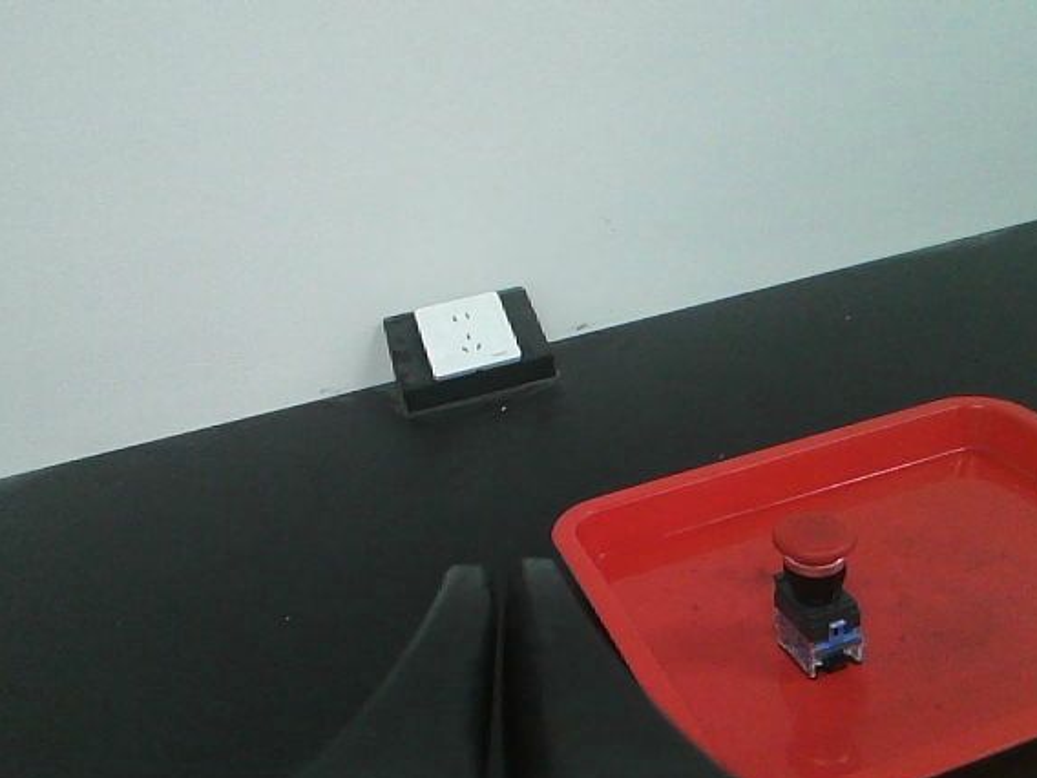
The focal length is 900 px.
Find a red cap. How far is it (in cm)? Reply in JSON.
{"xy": [817, 539], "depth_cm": 43.4}
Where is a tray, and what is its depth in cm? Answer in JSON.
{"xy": [970, 497], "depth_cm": 57.3}
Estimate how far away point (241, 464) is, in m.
0.798
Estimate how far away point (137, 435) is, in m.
0.877
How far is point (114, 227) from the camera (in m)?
0.802
